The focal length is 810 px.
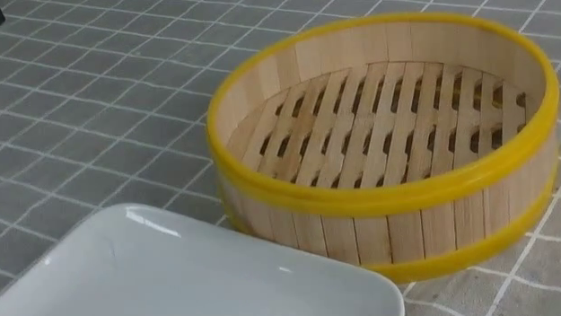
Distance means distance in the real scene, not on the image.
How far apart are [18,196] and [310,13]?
1.119 feet

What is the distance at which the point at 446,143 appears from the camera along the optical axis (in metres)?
0.54

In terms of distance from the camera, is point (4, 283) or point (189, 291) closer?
point (189, 291)

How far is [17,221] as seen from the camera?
0.61m

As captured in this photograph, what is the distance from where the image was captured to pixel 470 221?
0.46 m

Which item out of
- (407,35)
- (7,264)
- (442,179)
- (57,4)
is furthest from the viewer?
(57,4)

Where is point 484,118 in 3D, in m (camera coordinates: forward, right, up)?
(0.550, 0.135, 0.026)

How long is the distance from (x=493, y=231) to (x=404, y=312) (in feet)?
0.28

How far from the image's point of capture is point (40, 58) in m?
0.86

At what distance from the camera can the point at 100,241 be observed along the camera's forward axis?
0.53 metres

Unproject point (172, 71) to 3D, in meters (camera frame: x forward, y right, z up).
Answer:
(0.775, -0.102, 0.082)

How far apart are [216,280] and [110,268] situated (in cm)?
7.2

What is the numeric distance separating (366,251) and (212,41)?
0.40 meters

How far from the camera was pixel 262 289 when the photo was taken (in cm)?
47.7

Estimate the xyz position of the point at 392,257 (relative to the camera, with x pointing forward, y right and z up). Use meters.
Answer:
(0.466, 0.064, -0.057)

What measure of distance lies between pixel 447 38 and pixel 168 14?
1.261ft

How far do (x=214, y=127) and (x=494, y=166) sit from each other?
7.05 inches

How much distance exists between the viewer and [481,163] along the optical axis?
446mm

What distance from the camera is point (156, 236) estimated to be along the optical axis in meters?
0.52

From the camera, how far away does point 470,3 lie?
0.76 metres

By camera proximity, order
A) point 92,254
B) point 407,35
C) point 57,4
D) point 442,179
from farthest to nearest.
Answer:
point 57,4 → point 407,35 → point 92,254 → point 442,179

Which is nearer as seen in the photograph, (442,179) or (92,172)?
(442,179)

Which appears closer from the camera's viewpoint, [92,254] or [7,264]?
[92,254]
